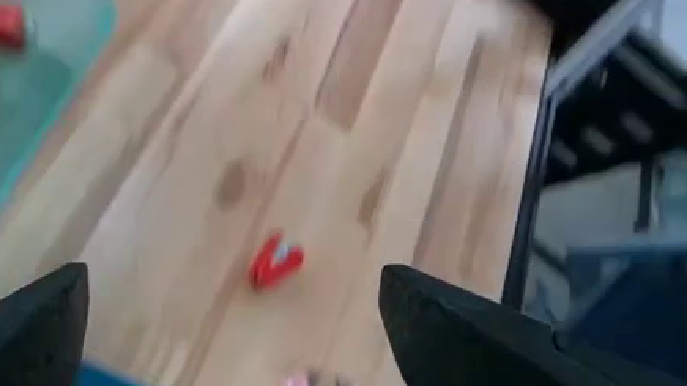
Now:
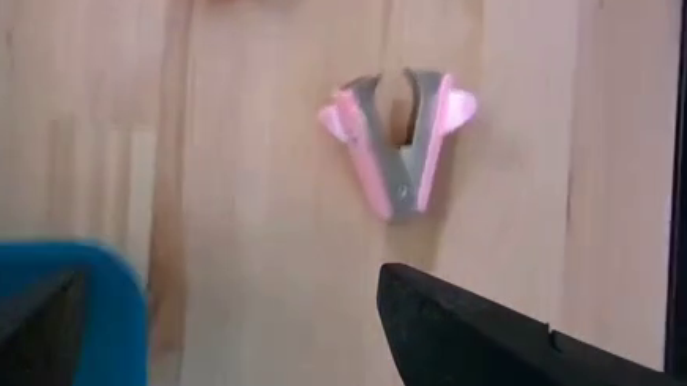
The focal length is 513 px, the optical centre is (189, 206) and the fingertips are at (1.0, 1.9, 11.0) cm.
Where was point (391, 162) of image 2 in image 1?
out of view
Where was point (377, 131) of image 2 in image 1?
out of view
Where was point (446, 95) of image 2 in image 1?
out of view
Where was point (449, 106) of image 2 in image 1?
out of view
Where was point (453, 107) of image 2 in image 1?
out of view
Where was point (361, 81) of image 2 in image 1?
[311, 372]
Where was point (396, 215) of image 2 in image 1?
out of view
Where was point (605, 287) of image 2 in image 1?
out of view
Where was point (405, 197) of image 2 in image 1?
out of view
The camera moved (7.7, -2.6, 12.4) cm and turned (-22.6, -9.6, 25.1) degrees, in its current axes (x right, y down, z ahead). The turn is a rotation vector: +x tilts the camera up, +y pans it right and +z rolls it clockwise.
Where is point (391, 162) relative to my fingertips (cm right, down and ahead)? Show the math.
Match in image 1: out of view, so can't triangulate
Estimated depth ~ 19.4 cm
Right of the camera = (x - centre x) * depth / focal length = (391 - 189) * 19.4 / 513 = 7.6 cm
Down from the camera = (y - centre y) * depth / focal length = (162 - 206) * 19.4 / 513 = -1.7 cm
From the fingertips = (right, down, depth) - fingertips = (7.6, -1.7, 19.4) - (1.0, 1.9, 11.0) = (6.6, -3.6, 8.4) cm
Would closing now pinch that exact spot? no
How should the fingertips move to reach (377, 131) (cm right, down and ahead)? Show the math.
Match in image 1: out of view, so can't triangulate
Estimated depth ~ 19.0 cm
Right of the camera = (x - centre x) * depth / focal length = (377 - 189) * 19.0 / 513 = 7.0 cm
Down from the camera = (y - centre y) * depth / focal length = (131 - 206) * 19.0 / 513 = -2.8 cm
From the fingertips = (right, down, depth) - fingertips = (7.0, -2.8, 19.0) - (1.0, 1.9, 11.0) = (6.0, -4.7, 8.0) cm
Would closing now pinch that exact spot? no
